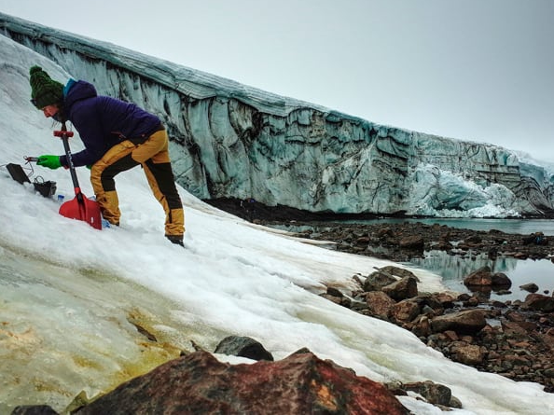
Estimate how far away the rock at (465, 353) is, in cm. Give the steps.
Edges: (452, 355), (484, 355)
Actual span ~ 37.8 cm
Apparent span = 484 - 452 = 32 px
Focal length ~ 390 px
Depth = focal length * actual span / apparent span = 390 * 37.8 / 32 = 460.7 cm
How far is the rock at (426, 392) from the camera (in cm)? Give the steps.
Edges: (402, 383), (451, 399)
Actual span ~ 36.0 cm
Apparent span = sqrt((451 - 402)**2 + (399 - 383)**2) = 52 px
Depth = focal length * actual span / apparent span = 390 * 36.0 / 52 = 270.0 cm
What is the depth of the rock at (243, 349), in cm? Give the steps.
Edges: (215, 347), (273, 357)
Actual span ~ 35.1 cm
Apparent span = sqrt((273 - 215)**2 + (357 - 347)**2) = 59 px
Depth = focal length * actual span / apparent span = 390 * 35.1 / 59 = 232.0 cm
